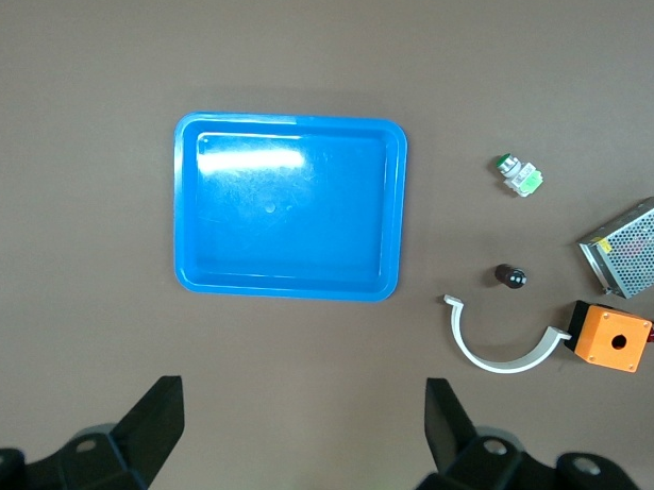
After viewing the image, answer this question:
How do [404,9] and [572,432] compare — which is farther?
[572,432]

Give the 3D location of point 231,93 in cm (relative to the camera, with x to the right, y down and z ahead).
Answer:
(-14.1, -22.5, 60.8)

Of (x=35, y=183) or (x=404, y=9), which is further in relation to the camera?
(x=35, y=183)

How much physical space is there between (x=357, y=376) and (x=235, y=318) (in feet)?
0.714

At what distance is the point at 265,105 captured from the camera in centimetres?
60.9

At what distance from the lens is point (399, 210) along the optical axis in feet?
1.965

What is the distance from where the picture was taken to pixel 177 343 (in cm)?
66.5

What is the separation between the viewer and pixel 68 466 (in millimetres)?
97

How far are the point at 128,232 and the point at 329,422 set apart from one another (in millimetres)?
444

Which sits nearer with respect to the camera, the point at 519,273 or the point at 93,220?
the point at 519,273

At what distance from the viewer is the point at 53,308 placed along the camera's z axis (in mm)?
662

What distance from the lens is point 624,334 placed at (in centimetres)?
57.8

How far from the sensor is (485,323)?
0.646 m

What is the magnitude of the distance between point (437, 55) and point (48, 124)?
1.936 ft

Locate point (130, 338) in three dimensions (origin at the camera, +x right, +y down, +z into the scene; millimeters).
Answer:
(-319, 152, 666)

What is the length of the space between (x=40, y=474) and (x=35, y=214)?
672mm

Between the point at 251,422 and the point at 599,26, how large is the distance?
80.0cm

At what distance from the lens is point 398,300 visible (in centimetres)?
64.4

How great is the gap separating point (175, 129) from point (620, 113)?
658 millimetres

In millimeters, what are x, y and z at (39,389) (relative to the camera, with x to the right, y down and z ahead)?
(-478, 241, 682)

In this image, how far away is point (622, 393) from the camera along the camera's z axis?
0.655 metres
